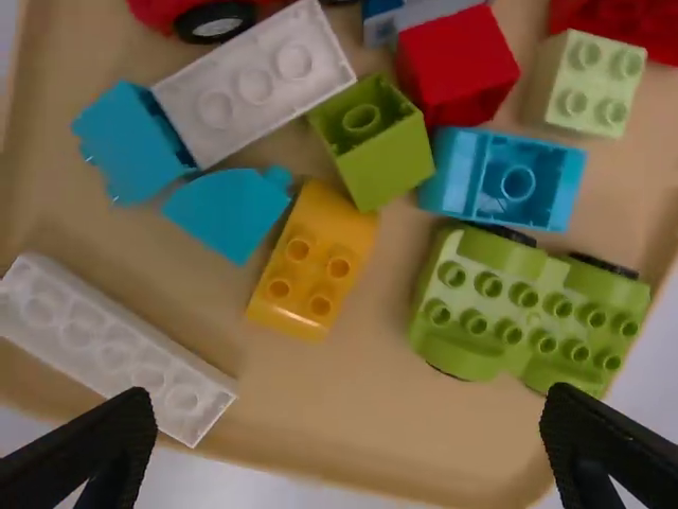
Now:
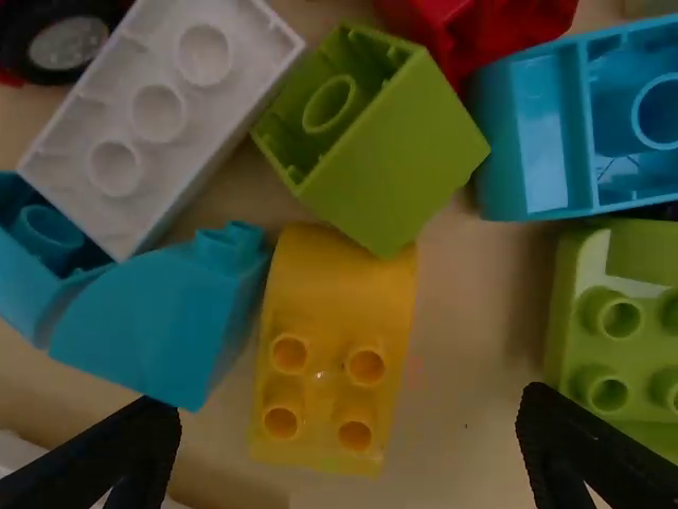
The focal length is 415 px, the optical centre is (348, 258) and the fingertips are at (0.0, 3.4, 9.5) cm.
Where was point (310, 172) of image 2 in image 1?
[347, 152]
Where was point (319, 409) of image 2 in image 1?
[303, 287]
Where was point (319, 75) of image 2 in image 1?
[358, 99]
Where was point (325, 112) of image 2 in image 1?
[357, 122]
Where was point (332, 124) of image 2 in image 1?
[360, 130]
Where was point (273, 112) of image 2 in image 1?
[325, 110]
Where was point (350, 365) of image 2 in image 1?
[330, 265]
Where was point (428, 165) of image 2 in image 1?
[402, 169]
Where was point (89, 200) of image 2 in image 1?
[191, 123]
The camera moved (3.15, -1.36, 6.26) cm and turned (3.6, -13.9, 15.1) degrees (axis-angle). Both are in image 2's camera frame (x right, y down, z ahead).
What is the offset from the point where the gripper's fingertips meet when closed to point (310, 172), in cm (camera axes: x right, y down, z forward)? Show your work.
Same point in image 1: (347, 152)
Lens distortion: small
With the camera's turn undone = (347, 152) rotated by (-3.6, 13.9, -15.1) degrees = (423, 168)
Shift in x = 423 - 310 = 113 px
Pixels from centre = 423 - 348 = 75 px
Depth = (focal length * move right - pixels from centre * move ahead) / shift = (415 * 3.15 - 75 * 6.26) / 113 = (1307.25 - 469.5) / 113 = 837.75 / 113 = 7.4 cm
Right of the camera = (x - centre x) * depth / focal length = (310 - 348) * 7.4 / 415 = -0.7 cm
Down from the camera = (y - centre y) * depth / focal length = (172 - 258) * 7.4 / 415 = -1.5 cm
From the fingertips = (right, down, depth) - fingertips = (-0.7, -1.5, 7.4) - (0.0, 3.4, 9.5) = (-0.7, -4.9, -2.1) cm
Between the fingers? no
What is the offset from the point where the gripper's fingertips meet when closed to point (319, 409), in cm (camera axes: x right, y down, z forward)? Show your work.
Same point in image 1: (303, 287)
Lens distortion: small
With the camera's turn undone = (303, 287) rotated by (-3.6, 13.9, -15.1) degrees = (416, 311)
Shift in y = 311 - 409 = -98 px
Pixels from centre = 311 - 258 = 53 px
Depth = (focal length * move down - pixels from centre * move ahead) / shift = (415 * (-1.36) - 53 * 6.26) / (-98) = (-564.4 - 331.78) / (-98) = -896.18 / (-98) = 9.1 cm
Right of the camera = (x - centre x) * depth / focal length = (319 - 348) * 9.1 / 415 = -0.6 cm
Down from the camera = (y - centre y) * depth / focal length = (409 - 258) * 9.1 / 415 = 3.3 cm
From the fingertips = (right, down, depth) - fingertips = (-0.6, 3.3, 9.1) - (0.0, 3.4, 9.5) = (-0.6, -0.1, -0.4) cm
Between the fingers? yes
